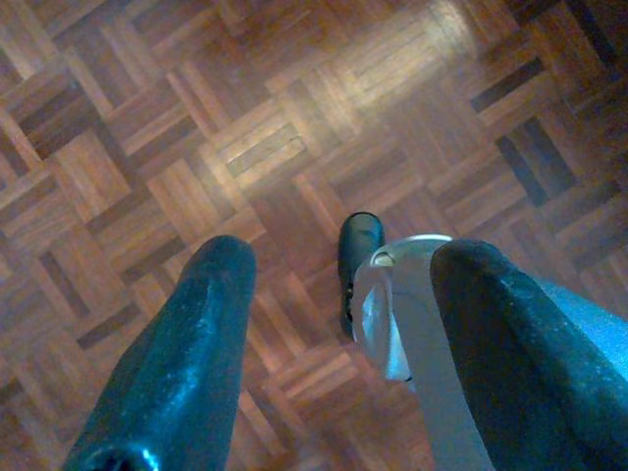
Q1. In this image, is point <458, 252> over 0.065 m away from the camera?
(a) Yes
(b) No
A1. (a)

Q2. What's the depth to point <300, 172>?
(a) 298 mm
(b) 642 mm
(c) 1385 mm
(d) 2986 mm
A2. (b)

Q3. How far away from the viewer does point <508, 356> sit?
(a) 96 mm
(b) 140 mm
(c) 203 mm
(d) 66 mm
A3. (d)

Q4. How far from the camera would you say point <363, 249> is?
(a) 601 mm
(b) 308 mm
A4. (a)

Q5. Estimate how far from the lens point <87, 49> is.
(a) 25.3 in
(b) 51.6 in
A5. (a)

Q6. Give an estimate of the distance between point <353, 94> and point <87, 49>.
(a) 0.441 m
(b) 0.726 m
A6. (a)

